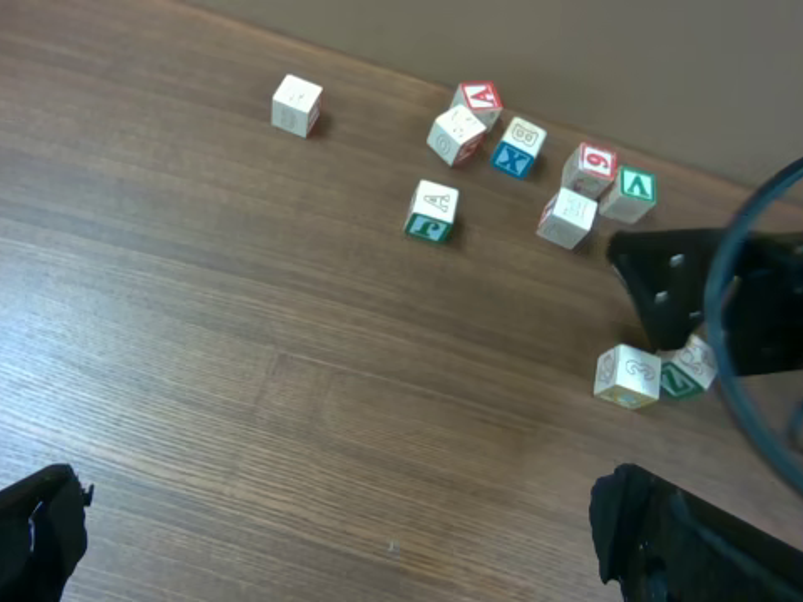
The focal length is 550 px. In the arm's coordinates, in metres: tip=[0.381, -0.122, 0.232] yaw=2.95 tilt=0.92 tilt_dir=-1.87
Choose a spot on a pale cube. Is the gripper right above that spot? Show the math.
Pale cube: at (567, 218)
Going straight down, the gripper lands at: (286, 544)
Gap right in the picture ≈ 0.193 m
Gap up in the picture ≈ 0.224 m
Picture right, in the arm's axes = (cos(yaw), sin(yaw)) = (cos(2.95), sin(2.95)) = (-0.982, 0.190)
Picture up, in the arm's axes = (-sin(yaw), cos(yaw)) = (-0.190, -0.982)
Move = gap right · picture right + gap up · picture up = 0.193 · (-0.982, 0.190) + 0.224 · (-0.190, -0.982) = (-0.232, -0.183) m
Goal = tip + move = (0.381, -0.122) + (-0.232, -0.183) = (0.149, -0.305) m
Distance to move = √((-0.232)² + (-0.183)²) = 0.295 m
Lined up (within 0.02 m)? 0.295 ≥ 0.02, so no
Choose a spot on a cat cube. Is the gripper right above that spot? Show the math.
Cat cube: at (455, 136)
Going straight down, the gripper lands at: (286, 544)
Gap right in the picture ≈ 0.113 m
Gap up in the picture ≈ 0.292 m
Picture right, in the arm's axes = (cos(yaw), sin(yaw)) = (cos(2.95), sin(2.95)) = (-0.982, 0.190)
Picture up, in the arm's axes = (-sin(yaw), cos(yaw)) = (-0.190, -0.982)
Move = gap right · picture right + gap up · picture up = 0.113 · (-0.982, 0.190) + 0.292 · (-0.190, -0.982) = (-0.166, -0.265) m
Goal = tip + move = (0.381, -0.122) + (-0.166, -0.265) = (0.215, -0.387) m
Distance to move = √((-0.166)² + (-0.265)²) = 0.313 m
Lined up (within 0.02 m)? 0.313 ≥ 0.02, so no
